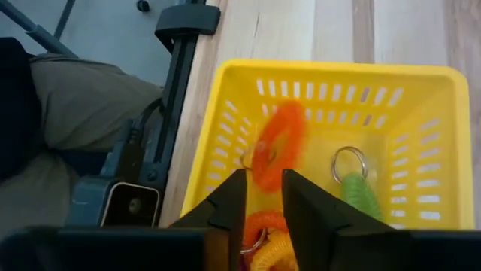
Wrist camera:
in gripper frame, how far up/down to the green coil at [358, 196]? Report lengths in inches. Down by 0.8 in
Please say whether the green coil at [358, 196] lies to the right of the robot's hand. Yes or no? Yes
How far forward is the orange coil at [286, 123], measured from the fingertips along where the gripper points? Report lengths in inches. 2.0 in
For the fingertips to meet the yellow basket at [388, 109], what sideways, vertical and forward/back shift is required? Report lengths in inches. Right by 2.7 in, then up by 0.9 in, then forward by 1.3 in
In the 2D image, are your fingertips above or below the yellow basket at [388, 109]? Below
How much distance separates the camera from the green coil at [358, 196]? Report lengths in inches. 5.1 in
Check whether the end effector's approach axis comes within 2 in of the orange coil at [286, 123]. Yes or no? Yes
